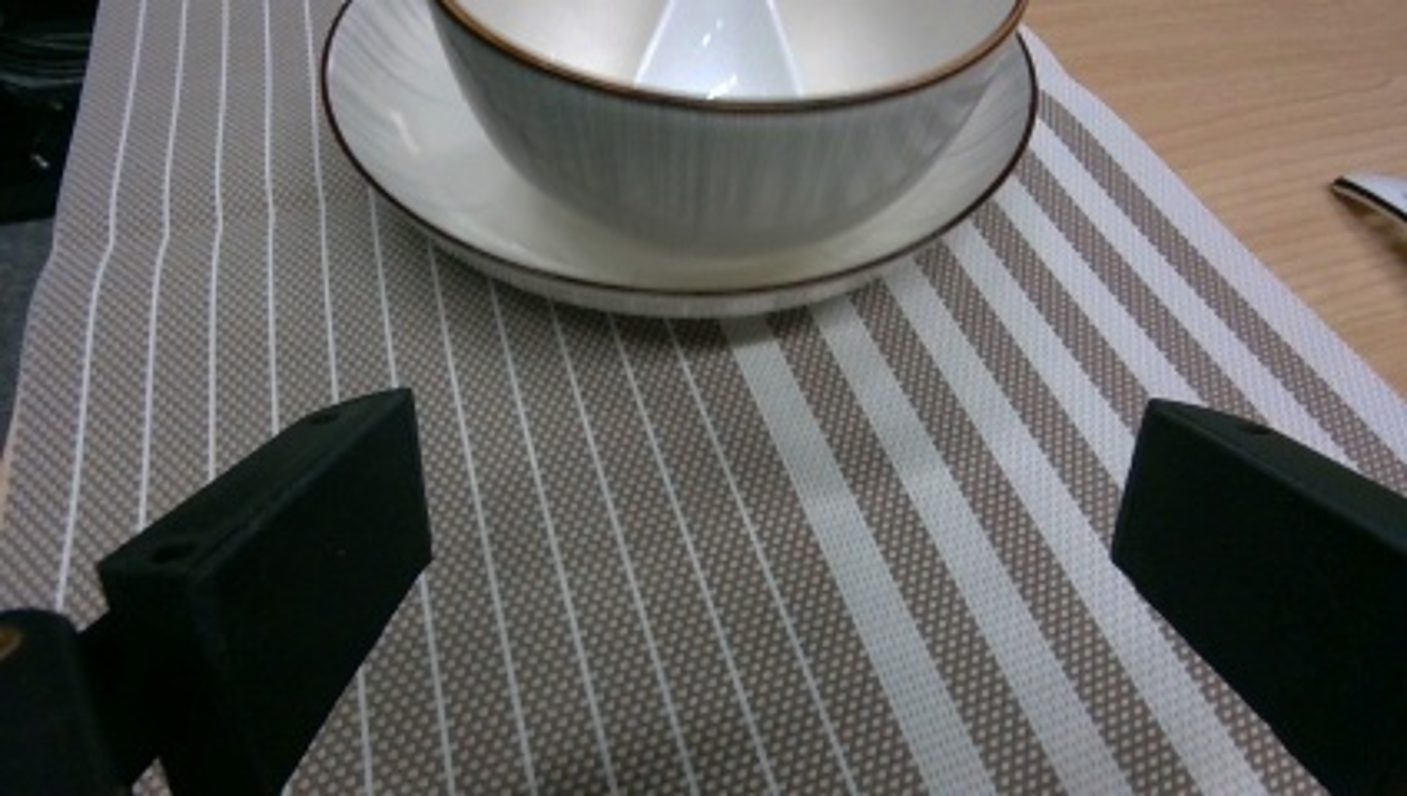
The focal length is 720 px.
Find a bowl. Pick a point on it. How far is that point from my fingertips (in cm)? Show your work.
Where the fingertips would meet: pixel (765, 446), depth ~ 11.4 cm
Bowl: pixel (731, 124), depth ~ 10.6 cm
Ahead = object depth - fingertip depth = 10.6 - 11.4 = -0.8 cm
Right of the fingertips ~ -0.5 cm
Down from the fingertips ~ -4.8 cm
Total distance = sqrt(ahead**2 + right**2 + down**2) = sqrt((-0.8)**2 + (-0.5)**2 + (-4.8)**2) = 4.9 cm
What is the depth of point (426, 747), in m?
0.12
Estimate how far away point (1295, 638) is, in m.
0.07
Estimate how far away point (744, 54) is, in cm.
17.2
